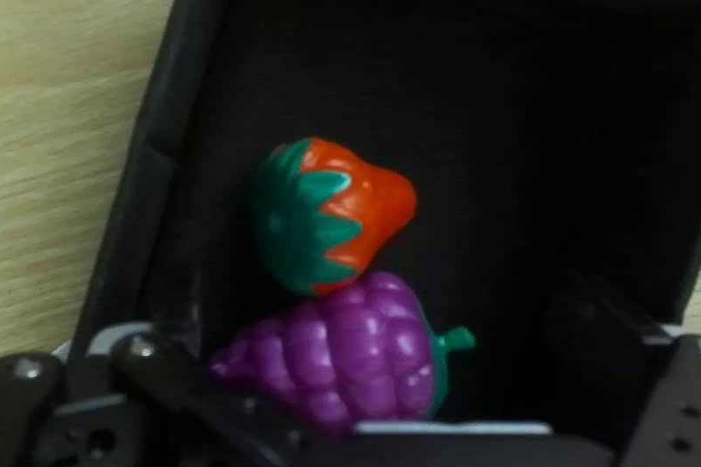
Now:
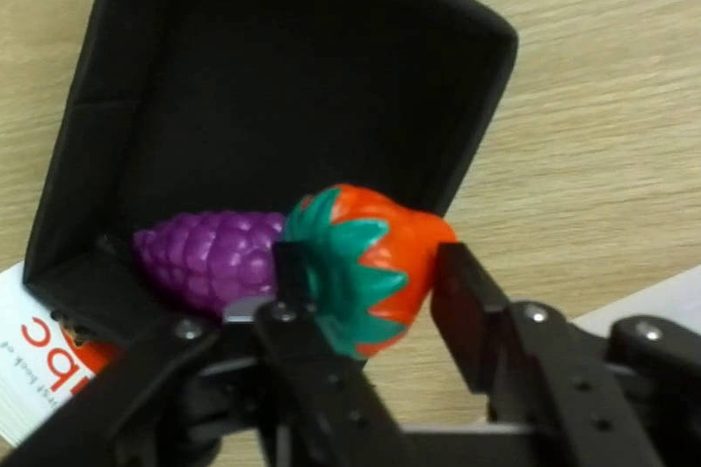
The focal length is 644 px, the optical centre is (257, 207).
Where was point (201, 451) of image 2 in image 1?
on the gripper
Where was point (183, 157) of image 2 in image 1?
[203, 230]
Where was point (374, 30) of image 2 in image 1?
[449, 52]
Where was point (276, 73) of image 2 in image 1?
[329, 110]
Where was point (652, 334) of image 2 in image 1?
on the gripper
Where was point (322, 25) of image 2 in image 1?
[386, 49]
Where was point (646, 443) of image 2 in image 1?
on the gripper
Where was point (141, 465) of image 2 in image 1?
on the gripper
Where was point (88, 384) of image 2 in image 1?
on the gripper
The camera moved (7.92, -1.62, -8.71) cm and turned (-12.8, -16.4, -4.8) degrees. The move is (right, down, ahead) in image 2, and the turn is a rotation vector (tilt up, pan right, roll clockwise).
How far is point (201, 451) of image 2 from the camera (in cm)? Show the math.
In image 1: it moves with the camera, so can't triangulate
Depth ≈ 11.9 cm
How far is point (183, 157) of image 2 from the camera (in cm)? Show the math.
In image 1: (203, 230)
Lens distortion: small
With the camera's turn undone = (203, 230) rotated by (12.8, 16.4, 4.8) degrees = (395, 86)
Disparity in x = 395 − 183 = 212 px
Pixels from centre = 395 − 257 = 138 px
Depth = (focal length × move right − pixels from centre × move ahead) ÷ disparity = (644 × 7.92 − 138 × (-8.71)) ÷ 212 = (5100.48 − (-1201.98)) ÷ 212 = 6302.46 ÷ 212 = 29.7 cm
